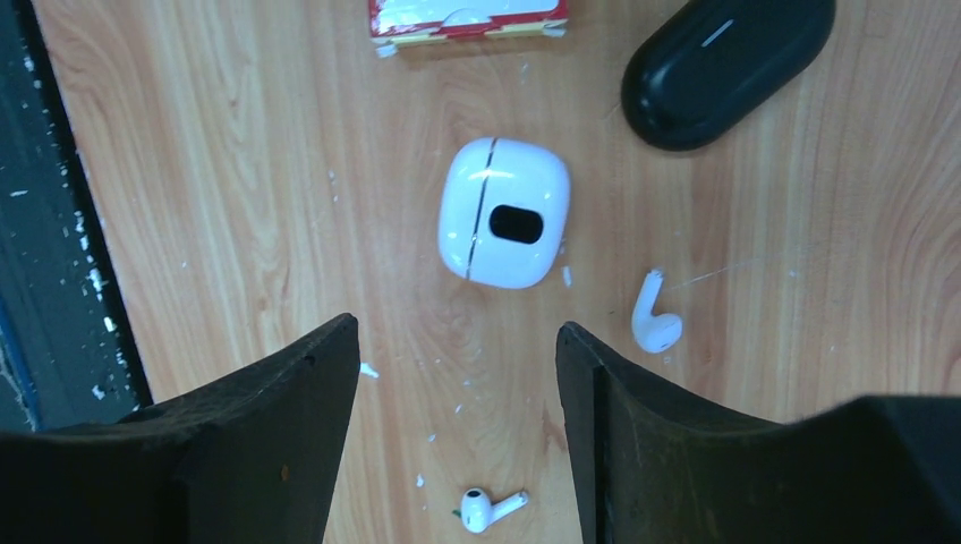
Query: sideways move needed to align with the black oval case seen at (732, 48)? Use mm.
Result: right 82
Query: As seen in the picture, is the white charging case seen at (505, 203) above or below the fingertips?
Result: above
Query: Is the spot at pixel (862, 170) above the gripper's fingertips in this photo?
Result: yes
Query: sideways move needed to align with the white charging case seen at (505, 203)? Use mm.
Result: right 16
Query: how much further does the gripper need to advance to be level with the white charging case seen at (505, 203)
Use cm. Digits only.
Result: 4.3
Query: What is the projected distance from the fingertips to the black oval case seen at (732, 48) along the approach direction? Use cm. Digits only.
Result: 6.1
